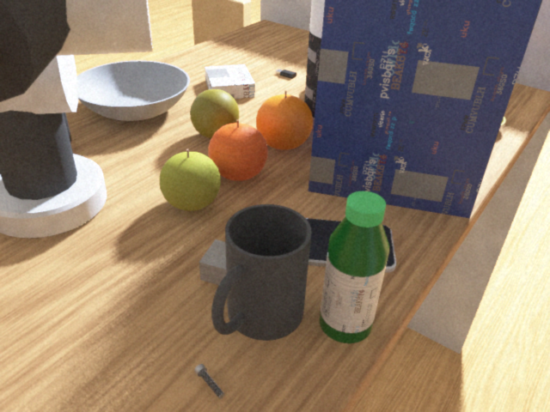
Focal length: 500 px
1. As seen in the photo, which lies farther from the camera: the ball seen at 213,112 or the bottle seen at 355,269?
ball
2. What's nearer the camera in this picture, the bowl seen at 131,88 or the bolt seen at 209,380?
bolt
3. Camera-to-pixel 460,154 range, in centimetres? Number only.
56.7
4. Range to pixel 541,213, in centimetres? Number only.
191.1
5. How distant is the ball seen at 213,112 from the bottle seen at 355,269, in centimetres? Number only.
38.0
6. Please tell me the depth of pixel 205,60 as seen from the camera. Answer in centimetres. Number only.
100.4
